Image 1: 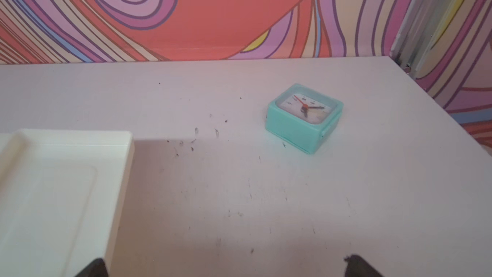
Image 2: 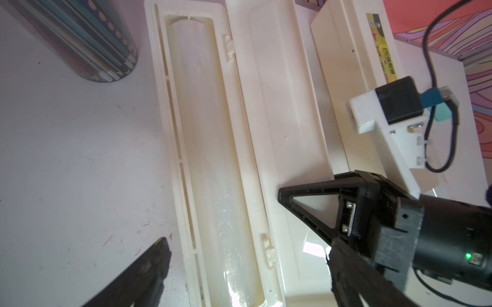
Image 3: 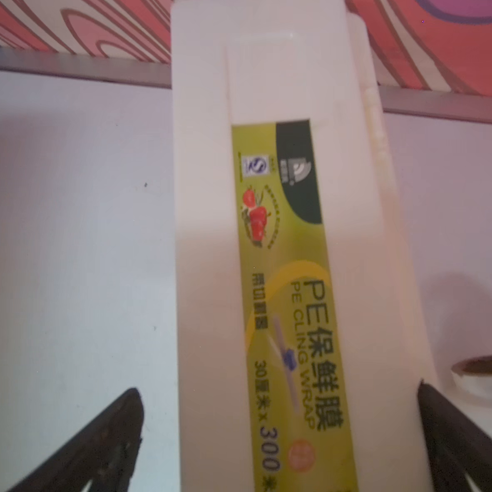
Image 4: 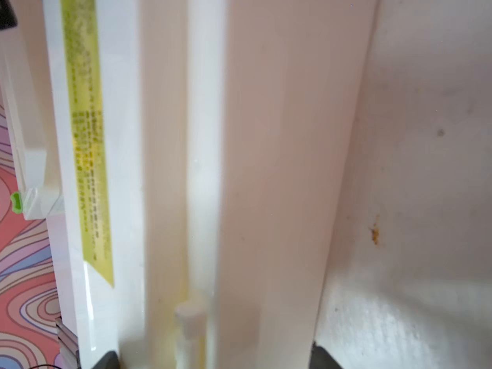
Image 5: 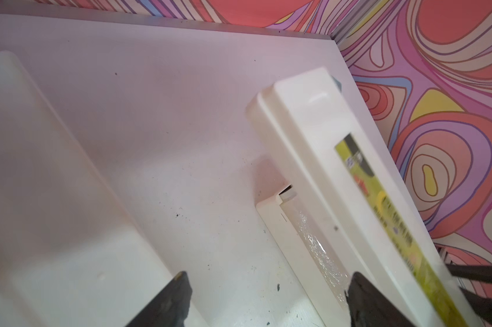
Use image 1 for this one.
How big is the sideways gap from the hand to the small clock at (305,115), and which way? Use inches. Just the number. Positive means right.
3.0

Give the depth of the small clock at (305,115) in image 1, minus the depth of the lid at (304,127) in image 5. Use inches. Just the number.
4.9

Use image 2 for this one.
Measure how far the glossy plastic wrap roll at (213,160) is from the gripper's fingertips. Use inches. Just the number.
4.5

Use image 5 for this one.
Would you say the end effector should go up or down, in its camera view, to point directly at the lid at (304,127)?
up

